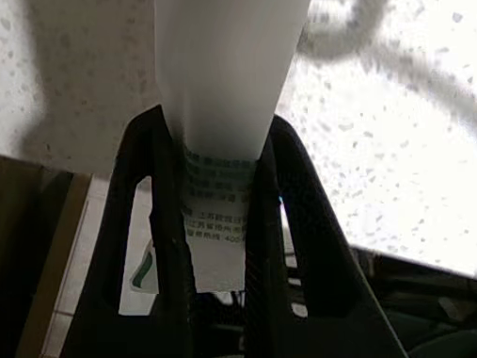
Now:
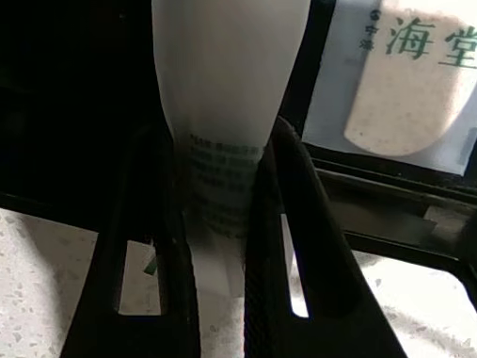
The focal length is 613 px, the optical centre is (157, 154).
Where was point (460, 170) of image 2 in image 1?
out of view
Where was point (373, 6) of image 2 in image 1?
out of view
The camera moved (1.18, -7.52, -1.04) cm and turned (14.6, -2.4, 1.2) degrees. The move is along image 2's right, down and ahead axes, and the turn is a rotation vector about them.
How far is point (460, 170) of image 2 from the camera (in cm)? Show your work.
Same point in image 1: out of view, so can't triangulate
Depth by eye ≈ 14.5 cm
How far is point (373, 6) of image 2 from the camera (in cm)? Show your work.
Same point in image 1: out of view, so can't triangulate
Depth by eye ≈ 13.0 cm
